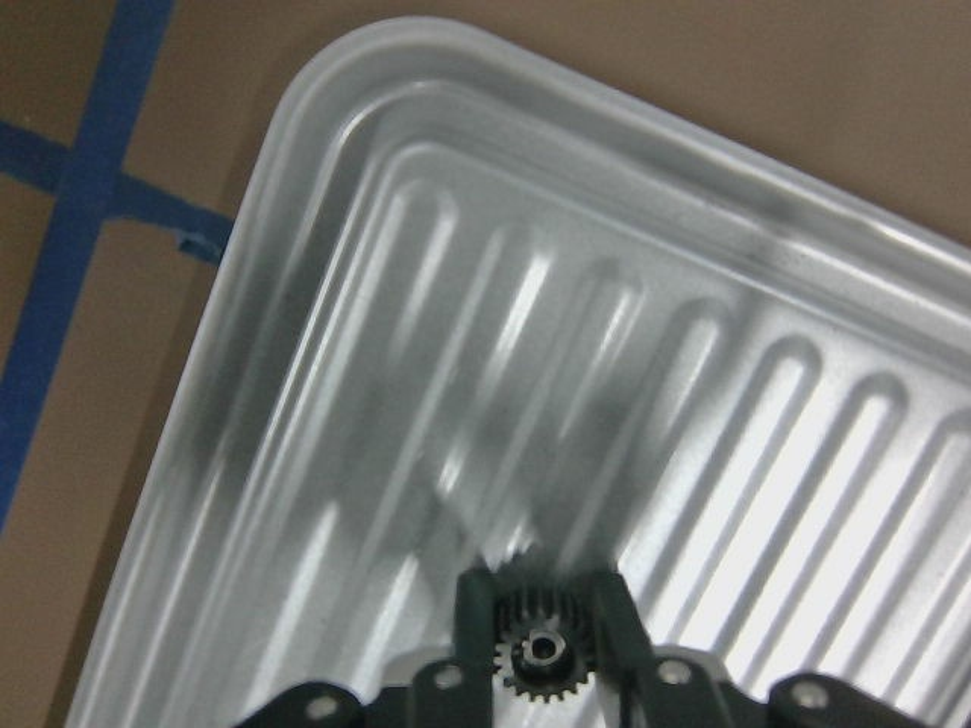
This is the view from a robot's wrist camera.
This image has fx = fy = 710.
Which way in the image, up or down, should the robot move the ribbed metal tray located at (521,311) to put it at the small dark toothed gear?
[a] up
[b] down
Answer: [b] down
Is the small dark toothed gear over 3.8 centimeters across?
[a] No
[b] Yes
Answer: [a] No
